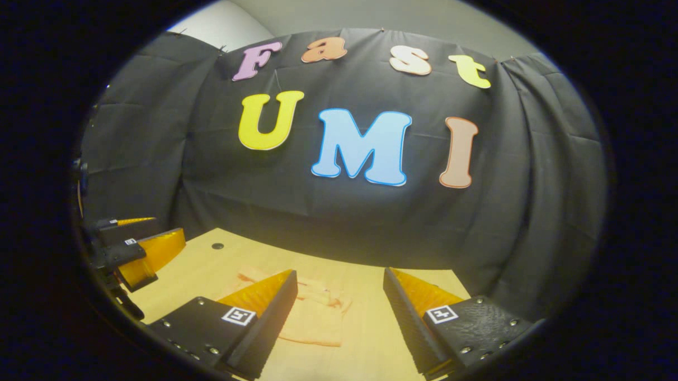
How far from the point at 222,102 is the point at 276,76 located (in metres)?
0.335

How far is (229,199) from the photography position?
0.716 meters

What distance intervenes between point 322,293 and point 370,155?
0.542 metres

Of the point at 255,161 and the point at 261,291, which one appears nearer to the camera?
the point at 261,291

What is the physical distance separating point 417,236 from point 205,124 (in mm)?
1205

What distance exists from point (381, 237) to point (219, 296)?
1.949ft

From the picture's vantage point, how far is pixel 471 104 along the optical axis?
0.528 meters

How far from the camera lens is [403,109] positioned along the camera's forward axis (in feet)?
1.946

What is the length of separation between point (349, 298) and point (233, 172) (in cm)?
73.2

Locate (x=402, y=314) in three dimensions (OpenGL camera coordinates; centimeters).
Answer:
(4.1, -9.0, -8.3)

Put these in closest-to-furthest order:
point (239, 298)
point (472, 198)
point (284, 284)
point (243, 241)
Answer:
1. point (239, 298)
2. point (284, 284)
3. point (472, 198)
4. point (243, 241)

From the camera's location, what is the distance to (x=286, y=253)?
2.118 ft

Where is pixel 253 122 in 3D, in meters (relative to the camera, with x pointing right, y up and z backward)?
(-0.380, 0.349, -0.681)

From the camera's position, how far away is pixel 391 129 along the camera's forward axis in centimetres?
60.5

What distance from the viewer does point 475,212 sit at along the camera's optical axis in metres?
0.561

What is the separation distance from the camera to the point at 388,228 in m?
0.621

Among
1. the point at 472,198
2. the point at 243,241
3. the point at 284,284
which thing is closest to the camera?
the point at 284,284

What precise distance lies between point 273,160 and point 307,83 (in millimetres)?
415

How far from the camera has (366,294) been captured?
0.463 meters

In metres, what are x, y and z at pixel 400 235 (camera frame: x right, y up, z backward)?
(0.229, -0.188, -0.616)

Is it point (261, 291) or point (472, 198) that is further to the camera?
point (472, 198)

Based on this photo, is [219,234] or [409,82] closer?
[409,82]

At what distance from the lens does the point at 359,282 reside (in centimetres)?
51.8
